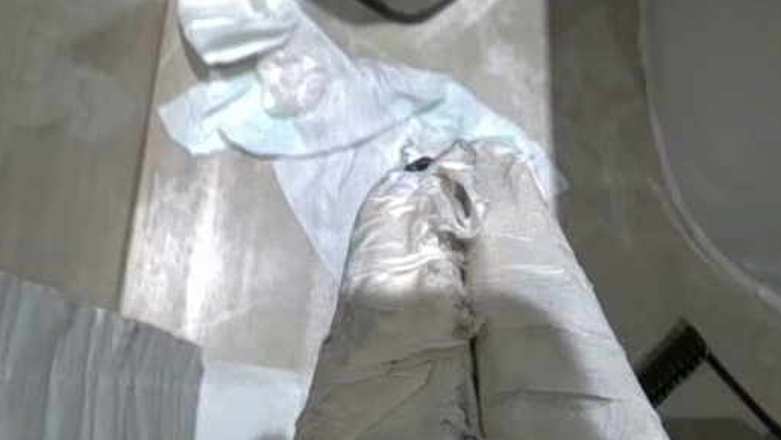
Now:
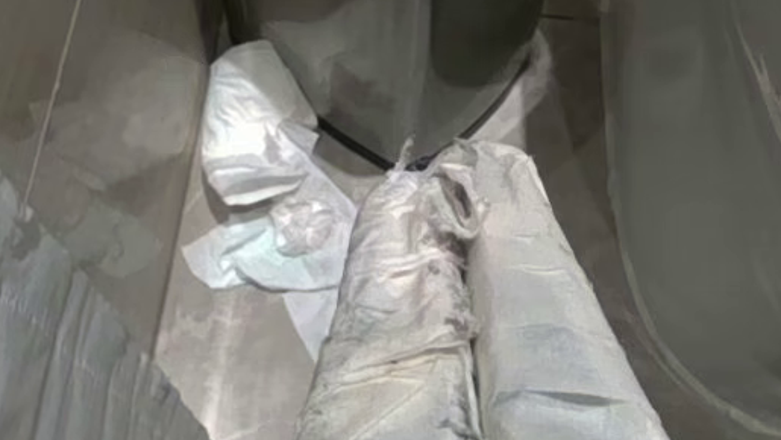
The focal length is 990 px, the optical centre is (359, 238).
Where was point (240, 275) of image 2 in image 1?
[224, 140]
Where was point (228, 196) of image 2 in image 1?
[207, 53]
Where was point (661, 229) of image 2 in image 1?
[699, 94]
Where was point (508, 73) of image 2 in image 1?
out of view
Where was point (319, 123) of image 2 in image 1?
out of view
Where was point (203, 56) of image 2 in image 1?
out of view
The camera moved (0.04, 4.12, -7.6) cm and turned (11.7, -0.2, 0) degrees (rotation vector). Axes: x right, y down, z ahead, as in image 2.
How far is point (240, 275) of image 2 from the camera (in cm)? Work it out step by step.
Match in image 1: (224, 140)
Lens distortion: small
Without the rotation = (224, 140) rotated by (-11.7, 0.2, 0) degrees = (227, 343)
Parallax in y = 343 - 275 = 68 px
Pixels from centre = 343 - 238 = 105 px
Depth = (focal length * move down - pixels from centre * move ahead) / parallax = (990 * 4.12 - 105 * (-7.6)) / 68 = (4078.8 - (-798)) / 68 = 4876.8 / 68 = 71.7 cm
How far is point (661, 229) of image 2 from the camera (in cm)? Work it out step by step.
Match in image 1: (699, 94)
Lens distortion: small
Without the rotation = (699, 94) rotated by (-11.7, 0.2, 0) degrees = (700, 297)
Parallax in y = 297 - 229 = 68 px
Pixels from centre = 297 - 238 = 59 px
Depth = (focal length * move down - pixels from centre * move ahead) / parallax = (990 * 4.12 - 59 * (-7.6)) / 68 = (4078.8 - (-448.4)) / 68 = 4527.2 / 68 = 66.6 cm
